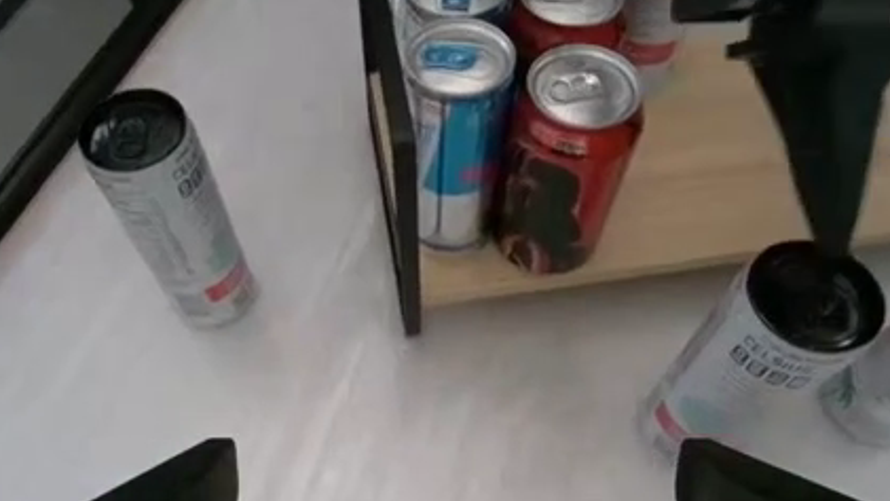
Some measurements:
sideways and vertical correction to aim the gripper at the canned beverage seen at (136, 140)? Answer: Left by 13.3 cm, then up by 3.6 cm.
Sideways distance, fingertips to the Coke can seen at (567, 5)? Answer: Right by 8.0 cm.
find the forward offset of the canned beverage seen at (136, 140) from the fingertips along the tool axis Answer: 24.8 cm.
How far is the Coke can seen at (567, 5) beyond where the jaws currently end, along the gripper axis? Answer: 28.7 cm.
